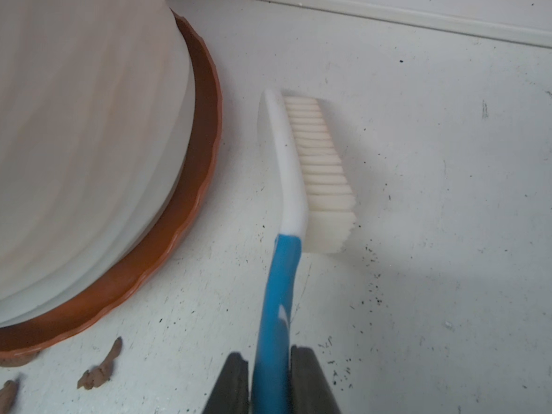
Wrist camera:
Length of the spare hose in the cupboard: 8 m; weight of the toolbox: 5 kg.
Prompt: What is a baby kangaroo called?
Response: A joey

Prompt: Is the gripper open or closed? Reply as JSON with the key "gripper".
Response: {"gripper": "closed"}

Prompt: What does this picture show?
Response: A gripper holds a blue and white brush over a white surface scattered with dark specks, next to a large white rounded object sitting in an orange-brown dish.

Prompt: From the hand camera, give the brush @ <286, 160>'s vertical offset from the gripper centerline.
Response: 3.1 cm up.

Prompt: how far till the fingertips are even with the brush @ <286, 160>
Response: 6.5 cm.

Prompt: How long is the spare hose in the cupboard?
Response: The spare hose is 8 m long.

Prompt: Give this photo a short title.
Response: Sweeping Up Dark Specks

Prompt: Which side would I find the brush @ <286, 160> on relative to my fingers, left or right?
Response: Right.

